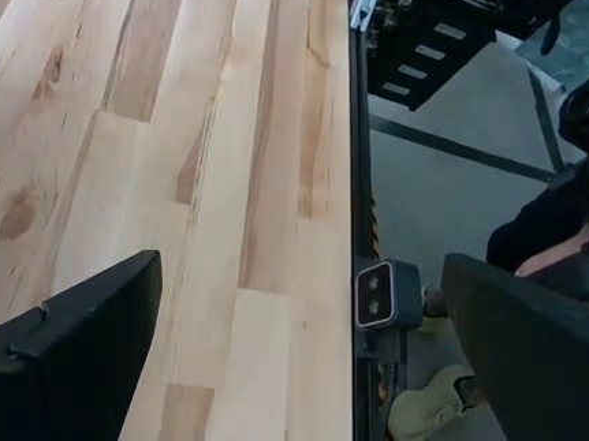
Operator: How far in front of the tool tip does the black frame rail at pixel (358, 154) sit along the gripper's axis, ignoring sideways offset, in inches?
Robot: Looks like 12.7in.
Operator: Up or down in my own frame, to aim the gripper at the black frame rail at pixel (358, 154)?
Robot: Move down.
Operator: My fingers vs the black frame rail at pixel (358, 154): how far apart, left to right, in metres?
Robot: It's 0.072m right.
